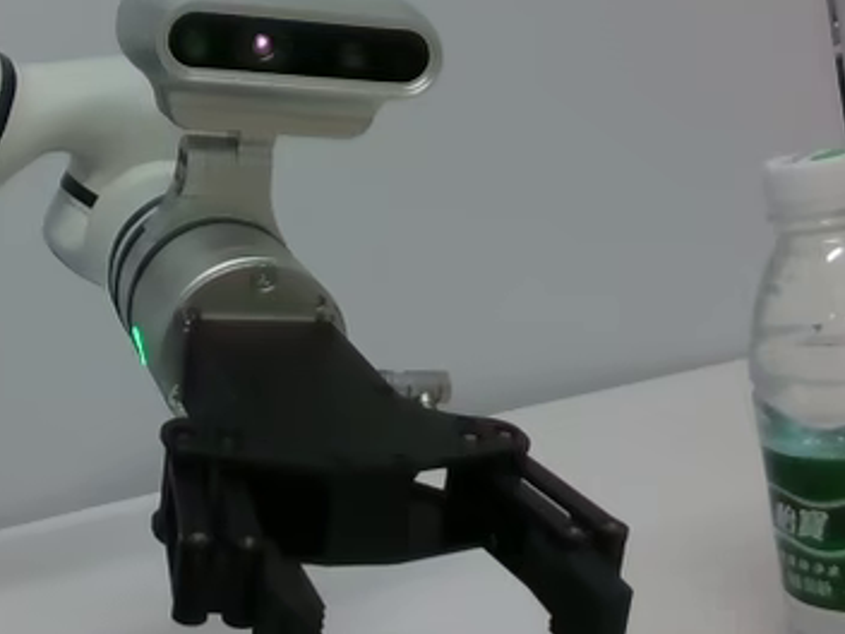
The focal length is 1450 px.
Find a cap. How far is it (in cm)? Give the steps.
Position in the image: (807, 183)
Edge pixels: (812, 153), (820, 213)
Apparent span = sqrt((820 - 812)**2 + (213 - 153)**2) = 61 px
True span ~ 2.0 cm
Distance = focal length * true span / apparent span = 1450 * 2.0 / 61 = 47.5 cm
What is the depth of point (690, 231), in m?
0.916
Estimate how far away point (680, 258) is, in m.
0.918
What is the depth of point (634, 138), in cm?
90.7
